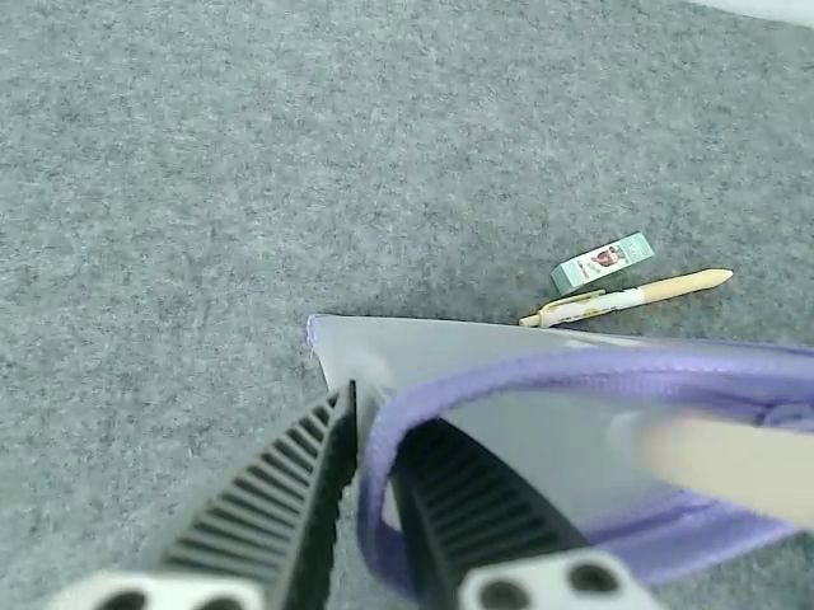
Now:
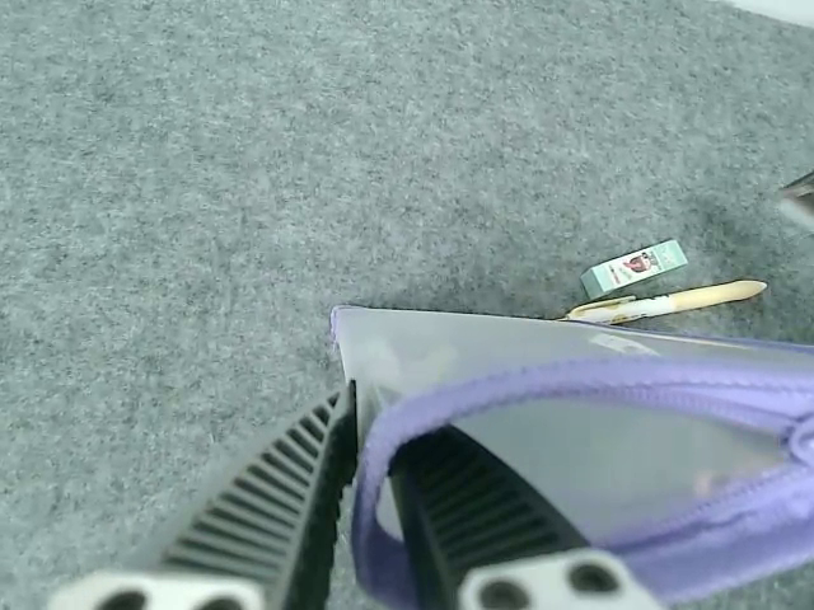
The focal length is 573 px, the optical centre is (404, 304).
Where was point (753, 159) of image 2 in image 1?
[715, 150]
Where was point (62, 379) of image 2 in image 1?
[37, 401]
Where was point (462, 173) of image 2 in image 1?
[429, 177]
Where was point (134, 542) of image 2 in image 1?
[115, 559]
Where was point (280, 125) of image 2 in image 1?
[246, 137]
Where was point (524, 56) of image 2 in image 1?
[486, 59]
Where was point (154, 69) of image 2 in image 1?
[118, 87]
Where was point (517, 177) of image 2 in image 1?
[484, 178]
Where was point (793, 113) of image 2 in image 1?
[752, 104]
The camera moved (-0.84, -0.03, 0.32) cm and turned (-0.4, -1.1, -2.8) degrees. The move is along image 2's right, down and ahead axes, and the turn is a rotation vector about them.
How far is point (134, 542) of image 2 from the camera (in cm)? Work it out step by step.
Match in image 1: (115, 559)
Lens distortion: small
Corrected for the turn = (115, 559) rotated by (0.4, 1.1, 2.8) degrees = (118, 538)
Shift in x = 118 - 134 = -16 px
Pixels from centre = 118 - 404 = -286 px
Depth = (focal length * move right - pixels from centre * move ahead) / shift = (573 * (-0.84) - (-286) * 0.32) / (-16) = (-481.32 - (-91.52)) / (-16) = -389.8 / (-16) = 24.4 cm
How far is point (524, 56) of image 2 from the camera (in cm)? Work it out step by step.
Match in image 1: (486, 59)
Lens distortion: small
Corrected for the turn = (486, 59) rotated by (0.4, 1.1, 2.8) degrees = (510, 58)
Shift in x = 510 - 524 = -14 px
Pixels from centre = 510 - 404 = 106 px
Depth = (focal length * move right - pixels from centre * move ahead) / shift = (573 * (-0.84) - 106 * 0.32) / (-14) = (-481.32 - 33.92) / (-14) = -515.24 / (-14) = 36.8 cm
